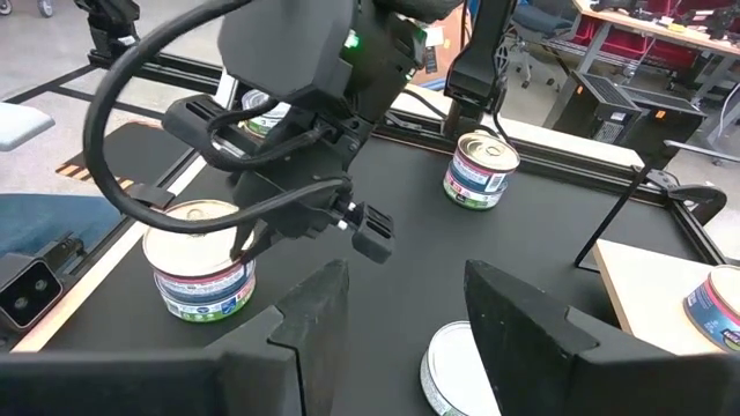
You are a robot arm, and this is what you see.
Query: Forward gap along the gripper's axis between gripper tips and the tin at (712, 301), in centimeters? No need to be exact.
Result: 21 cm
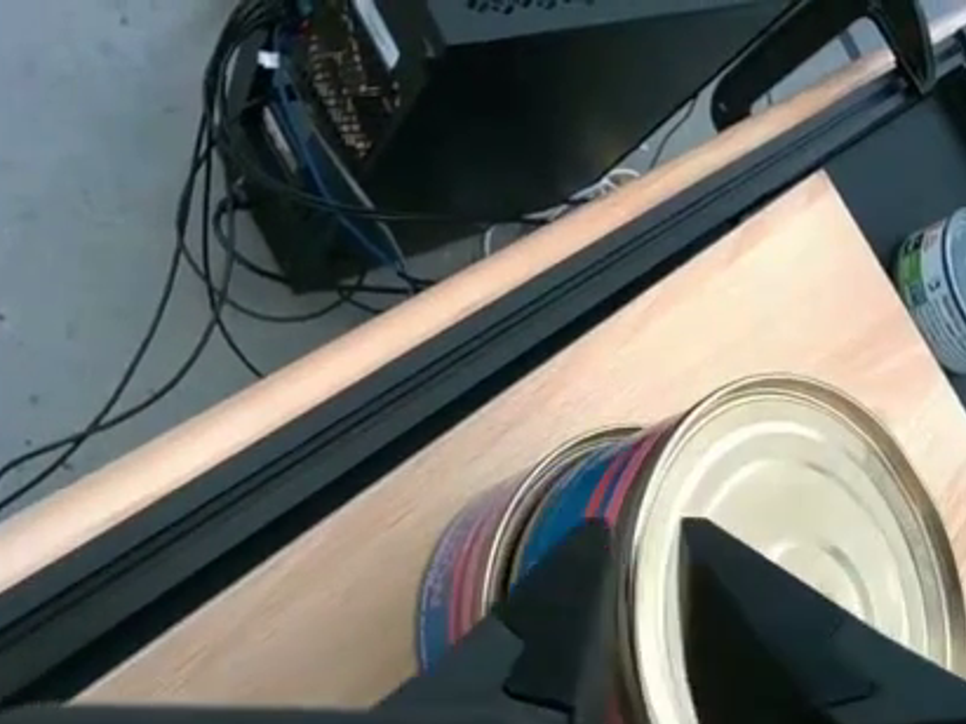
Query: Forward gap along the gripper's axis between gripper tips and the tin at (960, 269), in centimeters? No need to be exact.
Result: 30 cm
